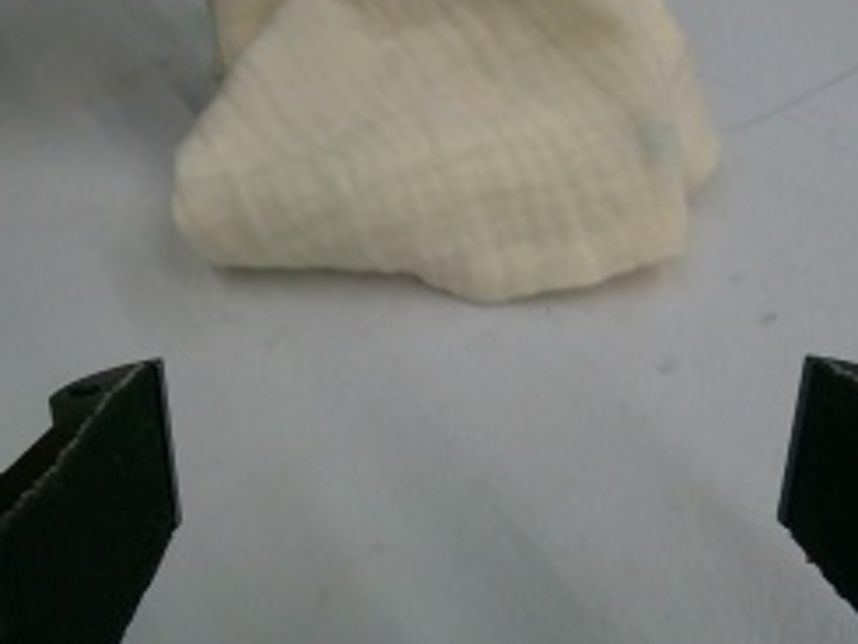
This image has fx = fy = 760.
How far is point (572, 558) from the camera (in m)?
0.149
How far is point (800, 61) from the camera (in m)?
0.261
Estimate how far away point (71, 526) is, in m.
0.075
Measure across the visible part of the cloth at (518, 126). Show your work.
Real size ≈ 14.2 cm
Opposite edges: (197, 126), (712, 126)
Size in pixels = 712 - 197 = 515 px
